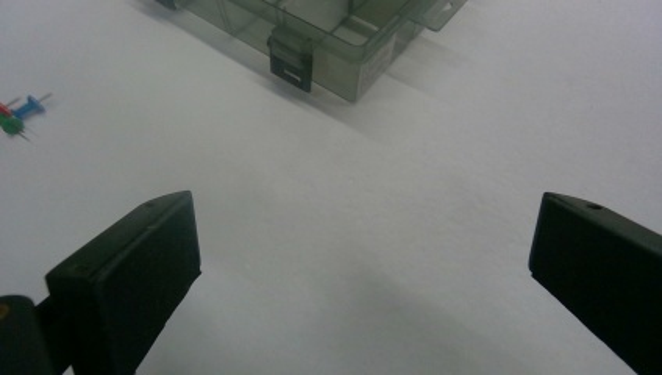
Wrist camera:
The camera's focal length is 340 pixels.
camera-to-spot at pixel 473,275 distance: 5.9 inches
closer to camera (the spot at pixel 230,321 vs the spot at pixel 227,186): the spot at pixel 230,321
the spot at pixel 606,78 z-depth: 8.1 inches
the spot at pixel 606,78 / the spot at pixel 46,103 distance: 13.1 inches
depth reading for the spot at pixel 46,103: 7.6 inches
straight-line distance the spot at pixel 473,164 to the spot at pixel 473,275: 2.3 inches
